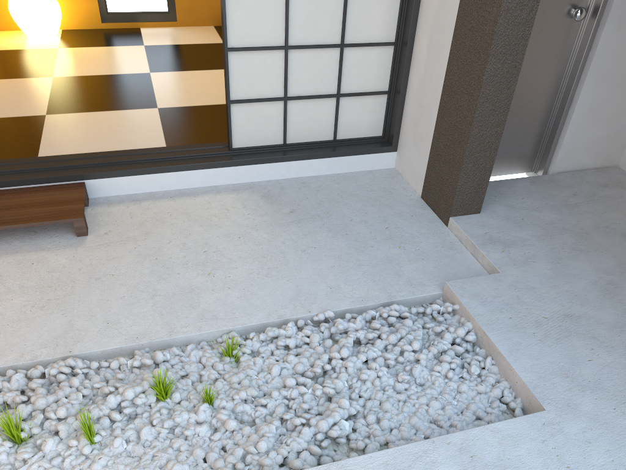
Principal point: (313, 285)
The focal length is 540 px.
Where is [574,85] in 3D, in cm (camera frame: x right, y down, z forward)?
(140, -107, 288)

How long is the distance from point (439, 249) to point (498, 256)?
10.9 inches

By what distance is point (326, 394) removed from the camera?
6.27ft

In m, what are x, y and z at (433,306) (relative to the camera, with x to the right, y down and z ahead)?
(0.50, 0.09, 2.26)

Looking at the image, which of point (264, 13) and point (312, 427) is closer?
point (312, 427)

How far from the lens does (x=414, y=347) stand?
2.05 metres

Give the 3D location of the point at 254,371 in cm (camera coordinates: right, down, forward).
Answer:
(-21, 31, 196)

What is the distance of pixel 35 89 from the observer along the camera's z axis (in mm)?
3599

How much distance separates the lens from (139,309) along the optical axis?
217cm

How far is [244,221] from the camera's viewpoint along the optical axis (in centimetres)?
271

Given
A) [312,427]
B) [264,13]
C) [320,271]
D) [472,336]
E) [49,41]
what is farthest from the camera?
[49,41]

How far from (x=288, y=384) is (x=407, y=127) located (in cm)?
177

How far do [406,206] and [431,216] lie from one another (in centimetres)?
15

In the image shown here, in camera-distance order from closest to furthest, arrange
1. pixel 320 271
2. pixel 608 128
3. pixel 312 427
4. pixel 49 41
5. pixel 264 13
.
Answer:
pixel 312 427, pixel 320 271, pixel 264 13, pixel 608 128, pixel 49 41

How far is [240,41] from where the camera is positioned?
2660 millimetres

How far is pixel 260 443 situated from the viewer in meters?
1.67

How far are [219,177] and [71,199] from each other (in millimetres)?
766

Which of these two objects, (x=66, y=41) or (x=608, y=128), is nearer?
(x=608, y=128)

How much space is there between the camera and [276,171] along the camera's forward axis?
3039mm

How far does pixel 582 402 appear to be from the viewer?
1829 millimetres

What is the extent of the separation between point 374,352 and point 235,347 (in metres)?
0.52

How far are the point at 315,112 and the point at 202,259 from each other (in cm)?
114

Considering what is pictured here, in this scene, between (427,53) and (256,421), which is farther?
(427,53)
